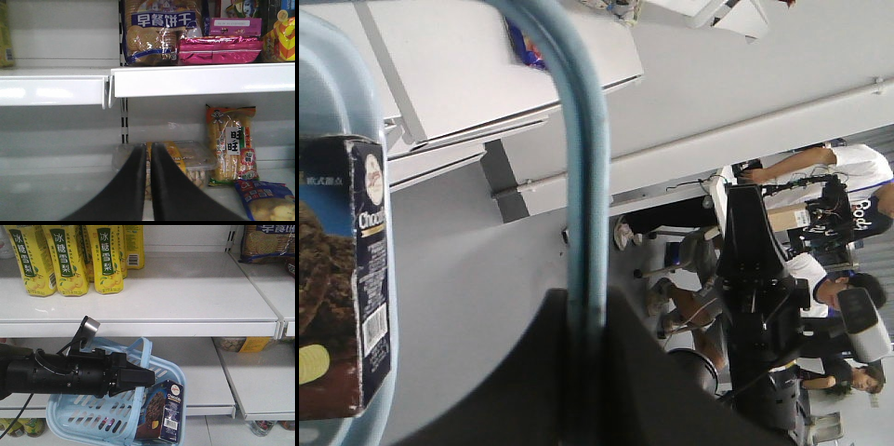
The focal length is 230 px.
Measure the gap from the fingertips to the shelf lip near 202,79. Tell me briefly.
roughly 6.1 inches
